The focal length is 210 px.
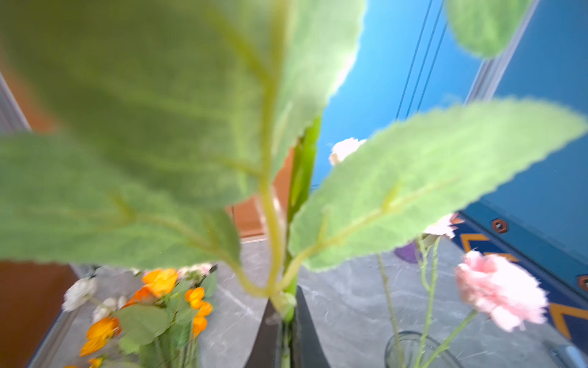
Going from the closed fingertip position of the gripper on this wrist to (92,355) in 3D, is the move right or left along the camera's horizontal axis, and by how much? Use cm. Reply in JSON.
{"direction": "left", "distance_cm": 39.6}

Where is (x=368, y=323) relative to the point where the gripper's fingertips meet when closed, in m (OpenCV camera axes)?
(0.193, 0.271, 0.399)

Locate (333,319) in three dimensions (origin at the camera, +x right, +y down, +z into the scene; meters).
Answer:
(0.111, 0.314, 0.497)

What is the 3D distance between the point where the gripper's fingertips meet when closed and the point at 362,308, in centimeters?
53.3

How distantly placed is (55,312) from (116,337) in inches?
7.67

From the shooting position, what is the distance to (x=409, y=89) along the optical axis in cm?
62.3

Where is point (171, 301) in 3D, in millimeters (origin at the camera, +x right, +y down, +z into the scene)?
(-247, 240, 436)

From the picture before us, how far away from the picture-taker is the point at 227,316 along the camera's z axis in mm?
490

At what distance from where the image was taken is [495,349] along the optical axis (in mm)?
463

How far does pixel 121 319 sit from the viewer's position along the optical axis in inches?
15.15

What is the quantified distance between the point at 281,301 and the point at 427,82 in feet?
2.521

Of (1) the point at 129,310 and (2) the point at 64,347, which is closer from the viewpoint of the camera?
(1) the point at 129,310

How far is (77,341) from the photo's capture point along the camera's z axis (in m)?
0.435

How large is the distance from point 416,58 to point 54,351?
1.078m

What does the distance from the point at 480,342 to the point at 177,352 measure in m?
0.660

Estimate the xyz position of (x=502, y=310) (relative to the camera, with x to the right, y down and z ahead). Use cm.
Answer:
(23.0, 13.0, 21.9)

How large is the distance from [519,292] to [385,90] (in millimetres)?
534

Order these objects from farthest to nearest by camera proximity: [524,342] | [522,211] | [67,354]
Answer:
[522,211] > [524,342] > [67,354]

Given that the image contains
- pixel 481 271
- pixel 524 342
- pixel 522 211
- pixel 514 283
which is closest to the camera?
pixel 514 283

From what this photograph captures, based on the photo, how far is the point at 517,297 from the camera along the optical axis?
20.9 cm

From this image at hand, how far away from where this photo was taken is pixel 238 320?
1.584 feet

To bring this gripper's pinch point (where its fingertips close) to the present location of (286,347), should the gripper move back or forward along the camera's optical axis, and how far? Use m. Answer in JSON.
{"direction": "back", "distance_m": 0.032}

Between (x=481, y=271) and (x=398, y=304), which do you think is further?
(x=398, y=304)

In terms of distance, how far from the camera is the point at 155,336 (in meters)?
0.401

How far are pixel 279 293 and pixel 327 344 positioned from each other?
48.4 cm

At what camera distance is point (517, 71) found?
58.6 cm

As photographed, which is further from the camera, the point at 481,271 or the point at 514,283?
the point at 481,271
